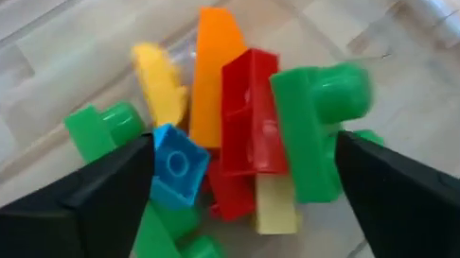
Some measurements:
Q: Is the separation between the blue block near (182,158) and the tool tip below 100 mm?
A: yep
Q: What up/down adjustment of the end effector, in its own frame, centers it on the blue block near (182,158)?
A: The up/down offset of the blue block near (182,158) from the tool axis, in the gripper's own frame, is 30 mm down.
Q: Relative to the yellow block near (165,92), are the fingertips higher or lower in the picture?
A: The fingertips are lower in the picture.
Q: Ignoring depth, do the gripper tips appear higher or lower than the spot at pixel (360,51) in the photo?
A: The gripper tips are lower in the photo.
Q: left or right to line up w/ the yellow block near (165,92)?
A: Relative to the end effector, the yellow block near (165,92) falls on the left.
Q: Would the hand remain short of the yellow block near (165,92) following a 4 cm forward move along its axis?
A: yep
